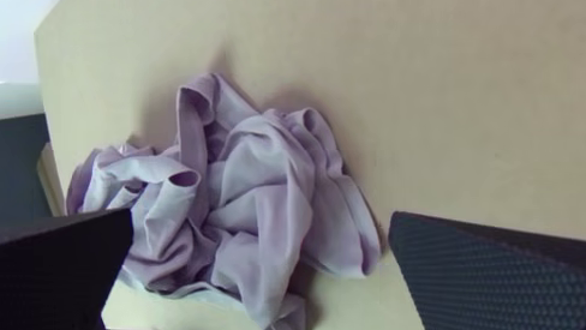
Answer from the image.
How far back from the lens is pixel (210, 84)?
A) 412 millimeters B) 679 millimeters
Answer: A
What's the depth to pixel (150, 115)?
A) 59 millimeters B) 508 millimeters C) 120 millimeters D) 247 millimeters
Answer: B
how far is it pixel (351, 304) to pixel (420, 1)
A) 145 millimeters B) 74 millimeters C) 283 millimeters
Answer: C
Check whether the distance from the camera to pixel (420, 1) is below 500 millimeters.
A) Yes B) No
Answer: A
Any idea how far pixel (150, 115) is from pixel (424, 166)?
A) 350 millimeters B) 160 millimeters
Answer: A
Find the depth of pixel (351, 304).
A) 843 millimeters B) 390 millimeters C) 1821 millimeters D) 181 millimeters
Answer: B
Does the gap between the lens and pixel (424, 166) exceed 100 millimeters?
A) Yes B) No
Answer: A
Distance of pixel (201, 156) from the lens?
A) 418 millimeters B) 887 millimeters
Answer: A
